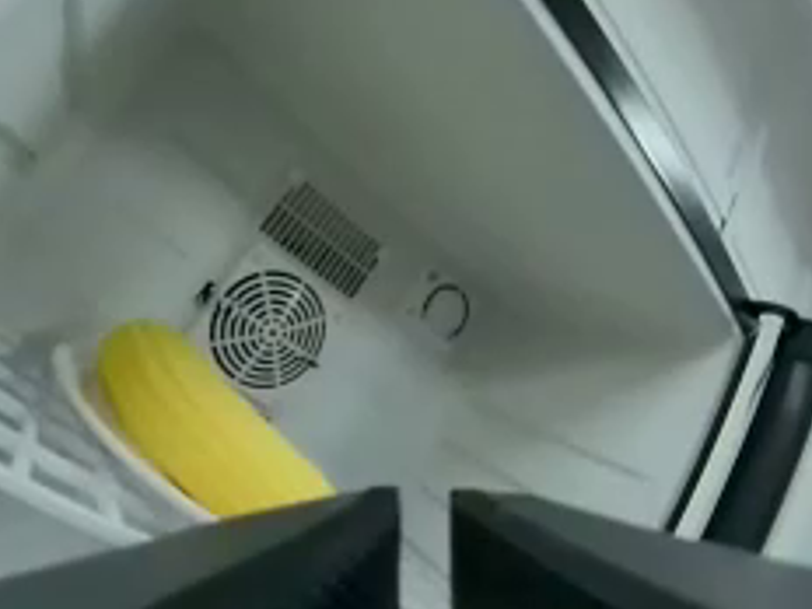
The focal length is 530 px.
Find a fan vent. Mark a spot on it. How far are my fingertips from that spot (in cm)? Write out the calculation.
Where the fingertips would meet: pixel (470, 473), depth ≈ 11.0 cm
Fan vent: pixel (267, 323), depth ≈ 34.4 cm
Forward = object depth − fingertip depth = 34.4 − 11.0 = 23.4 cm
Right of the fingertips ≈ -12.0 cm
Down from the fingertips ≈ 0.9 cm
Total distance = √(forward² + right² + down²) = √(23.4² + (-12.0)² + 0.9²) = 26.3 cm
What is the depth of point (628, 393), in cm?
33.3
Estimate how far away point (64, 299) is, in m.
0.27
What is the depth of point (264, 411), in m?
0.35
